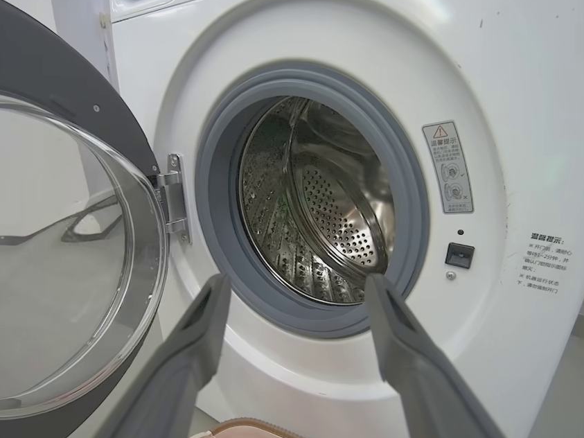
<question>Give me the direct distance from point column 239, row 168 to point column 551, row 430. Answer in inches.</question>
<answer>around 31.9 in</answer>
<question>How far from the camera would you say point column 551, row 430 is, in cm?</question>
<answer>around 64.2 cm</answer>
